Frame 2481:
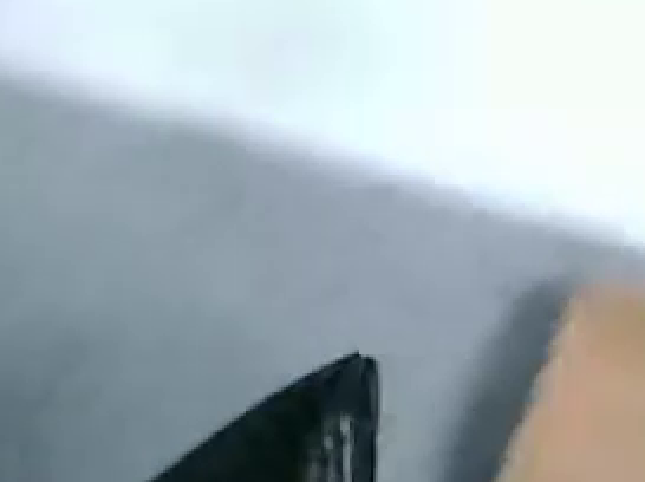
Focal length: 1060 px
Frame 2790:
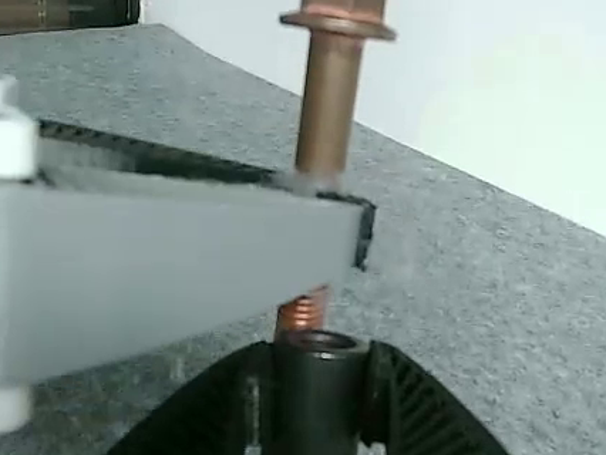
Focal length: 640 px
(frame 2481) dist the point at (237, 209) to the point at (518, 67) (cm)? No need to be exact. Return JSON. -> {"result_cm": 16}
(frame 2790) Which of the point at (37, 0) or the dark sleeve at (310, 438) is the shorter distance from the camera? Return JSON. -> {"result": "dark sleeve at (310, 438)"}
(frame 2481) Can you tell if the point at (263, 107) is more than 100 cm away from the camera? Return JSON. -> {"result": false}
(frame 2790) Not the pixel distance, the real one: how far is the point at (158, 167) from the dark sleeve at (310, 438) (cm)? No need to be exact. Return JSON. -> {"result_cm": 6}
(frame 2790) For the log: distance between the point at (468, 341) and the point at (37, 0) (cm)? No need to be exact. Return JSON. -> {"result_cm": 61}
